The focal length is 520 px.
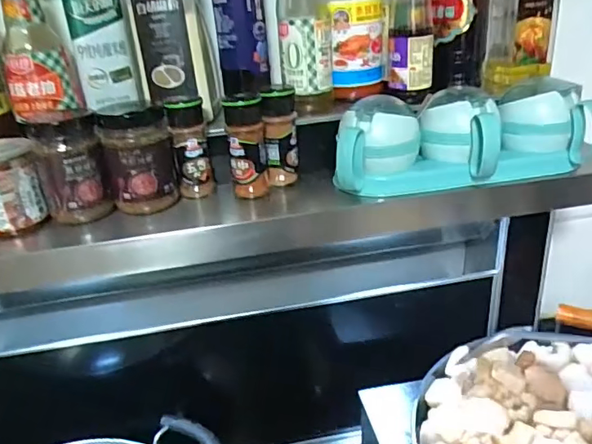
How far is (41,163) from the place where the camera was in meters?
0.51

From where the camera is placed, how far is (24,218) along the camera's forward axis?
19.94 inches

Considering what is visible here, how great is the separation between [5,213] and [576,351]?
26.48 inches

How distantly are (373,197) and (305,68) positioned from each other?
0.17m

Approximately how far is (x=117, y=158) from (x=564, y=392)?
0.54 meters

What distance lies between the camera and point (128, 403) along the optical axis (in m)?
0.86

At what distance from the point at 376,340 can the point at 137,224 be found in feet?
1.69

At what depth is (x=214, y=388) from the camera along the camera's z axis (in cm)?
91.2

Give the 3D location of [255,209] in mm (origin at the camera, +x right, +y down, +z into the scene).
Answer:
(-44, -14, 572)

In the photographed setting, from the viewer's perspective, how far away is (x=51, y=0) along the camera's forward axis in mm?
581

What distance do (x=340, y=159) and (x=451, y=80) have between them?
0.23 metres

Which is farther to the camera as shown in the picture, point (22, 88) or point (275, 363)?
point (275, 363)

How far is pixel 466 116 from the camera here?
52.8cm

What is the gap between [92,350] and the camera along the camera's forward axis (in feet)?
2.61

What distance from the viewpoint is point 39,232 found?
537 millimetres

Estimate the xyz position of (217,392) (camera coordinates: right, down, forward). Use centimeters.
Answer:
(-13.8, 30.0, 91.4)

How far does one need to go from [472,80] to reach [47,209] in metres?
0.51

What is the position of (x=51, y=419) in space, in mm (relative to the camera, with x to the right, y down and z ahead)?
(-368, 297, 778)

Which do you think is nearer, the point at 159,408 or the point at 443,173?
the point at 443,173

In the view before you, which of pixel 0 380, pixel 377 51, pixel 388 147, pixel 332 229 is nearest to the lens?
pixel 388 147

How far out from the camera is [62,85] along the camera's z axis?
562 millimetres

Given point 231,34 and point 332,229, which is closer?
point 231,34

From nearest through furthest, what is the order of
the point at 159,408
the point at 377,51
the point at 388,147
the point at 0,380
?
the point at 388,147
the point at 377,51
the point at 0,380
the point at 159,408
